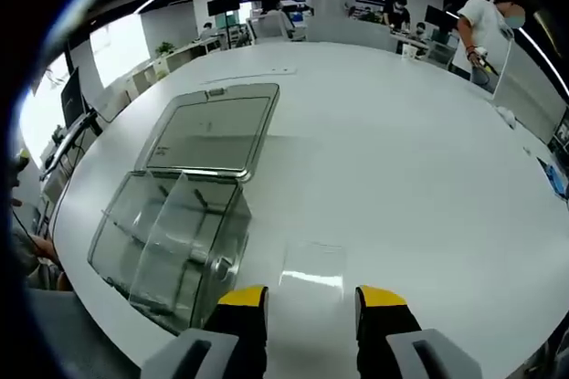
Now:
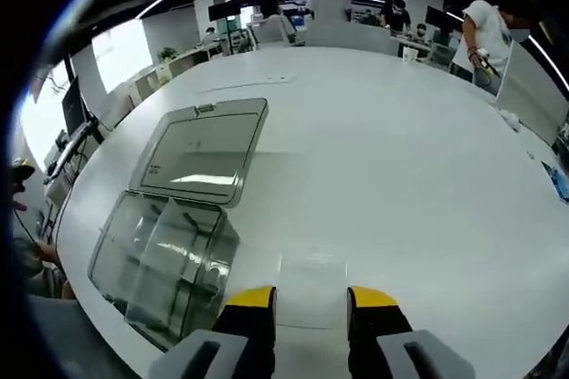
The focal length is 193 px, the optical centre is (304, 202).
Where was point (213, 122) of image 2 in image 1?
[224, 106]
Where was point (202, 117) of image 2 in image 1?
[212, 100]
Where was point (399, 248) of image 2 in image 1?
[406, 228]
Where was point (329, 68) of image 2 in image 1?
[331, 62]
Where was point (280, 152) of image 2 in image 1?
[288, 138]
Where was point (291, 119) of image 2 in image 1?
[297, 107]
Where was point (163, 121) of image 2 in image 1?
[171, 104]
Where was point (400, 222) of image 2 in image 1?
[405, 204]
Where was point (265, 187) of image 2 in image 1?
[274, 169]
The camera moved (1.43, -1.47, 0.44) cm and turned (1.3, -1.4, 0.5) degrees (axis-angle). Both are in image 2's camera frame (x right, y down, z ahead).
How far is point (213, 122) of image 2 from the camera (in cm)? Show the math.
In image 1: (224, 106)
Lens distortion: too large to triangulate
Depth: about 17.6 cm
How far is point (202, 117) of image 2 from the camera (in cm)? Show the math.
In image 1: (212, 100)
Lens distortion: too large to triangulate
Depth: about 18.2 cm
